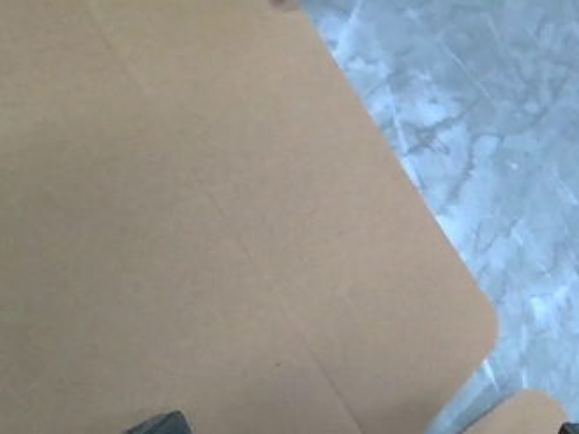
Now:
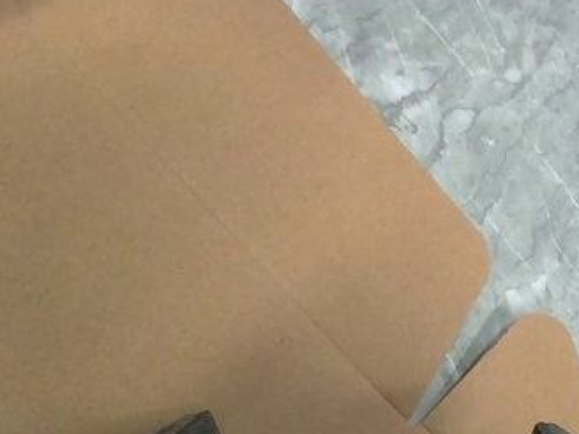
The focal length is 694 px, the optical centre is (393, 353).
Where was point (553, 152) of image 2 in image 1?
[569, 177]
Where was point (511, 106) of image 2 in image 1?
[531, 135]
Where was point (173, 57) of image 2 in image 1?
[239, 80]
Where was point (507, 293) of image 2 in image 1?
[532, 301]
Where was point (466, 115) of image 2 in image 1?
[492, 141]
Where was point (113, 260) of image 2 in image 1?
[190, 252]
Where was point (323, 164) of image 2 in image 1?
[369, 178]
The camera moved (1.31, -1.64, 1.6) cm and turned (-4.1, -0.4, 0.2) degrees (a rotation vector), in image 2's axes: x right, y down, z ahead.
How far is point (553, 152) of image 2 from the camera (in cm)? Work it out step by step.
Same point in image 1: (569, 177)
Lens distortion: small
Corrected for the turn = (569, 177) rotated by (4.1, 0.4, -0.2) degrees = (577, 122)
Disparity in y = 122 − 152 = -30 px
Pixels from centre = 122 − 353 = -231 px
Depth = (focal length × move down − pixels from centre × move ahead) / disparity = (694 × (-1.64) − (-231) × 1.6) / (-30) = (-1138.16 − (-369.6)) / (-30) = -768.56 / (-30) = 25.6 cm
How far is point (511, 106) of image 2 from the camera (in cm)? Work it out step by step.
Same point in image 1: (531, 135)
Lens distortion: small
Corrected for the turn = (531, 135) rotated by (4.1, 0.4, -0.2) degrees = (539, 78)
Disparity in x = 539 − 511 = 28 px
Pixels from centre = 539 − 393 = 146 px
Depth = (focal length × move right − pixels from centre × move ahead) / disparity = (694 × 1.31 − 146 × 1.6) / 28 = (909.14 − 233.6) / 28 = 675.54 / 28 = 24.1 cm
